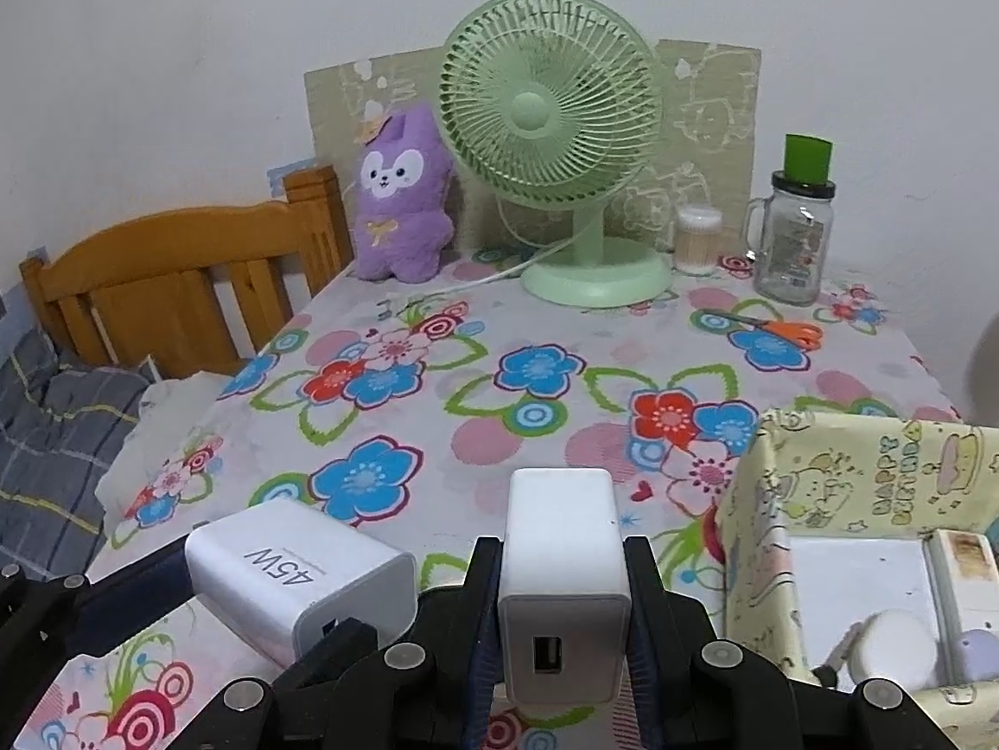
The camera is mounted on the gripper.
Operator: The smaller white charger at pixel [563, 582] doesn't move. Which way, right or left, does the yellow paper-wrapped box at pixel [812, 473] need to travel in the image to reach it?
Robot: left
Operator: If the robot picked up the yellow paper-wrapped box at pixel [812, 473] and carried it to the smaller white charger, would that object end up farther from the camera or closer to it than where it started?
Robot: closer
Operator: Does the smaller white charger stay within the width that fits between gripper fingers opened to 45 millimetres? Return a boolean.
Robot: true
